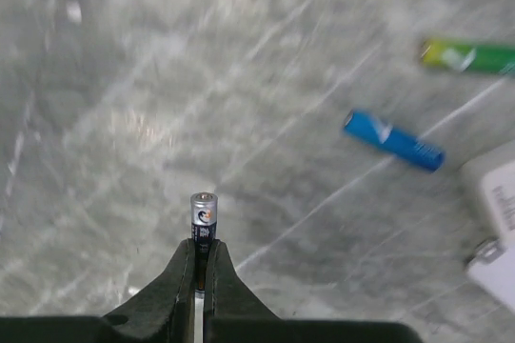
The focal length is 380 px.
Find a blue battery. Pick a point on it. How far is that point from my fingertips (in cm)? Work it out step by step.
Where the fingertips would meet: pixel (203, 249), depth ≈ 14.9 cm
Blue battery: pixel (361, 124), depth ≈ 15.5 cm
Forward = object depth − fingertip depth = 15.5 − 14.9 = 0.6 cm
Right of the fingertips ≈ 6.5 cm
Down from the fingertips ≈ -5.1 cm
Distance = √(forward² + right² + down²) = √(0.6² + 6.5² + (-5.1)²) = 8.3 cm
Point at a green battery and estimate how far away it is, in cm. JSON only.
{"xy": [459, 56], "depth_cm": 14.1}
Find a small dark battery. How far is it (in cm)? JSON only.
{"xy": [205, 200], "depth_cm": 13.7}
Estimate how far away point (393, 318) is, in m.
0.194
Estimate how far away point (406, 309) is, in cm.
19.1
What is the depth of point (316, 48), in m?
0.155
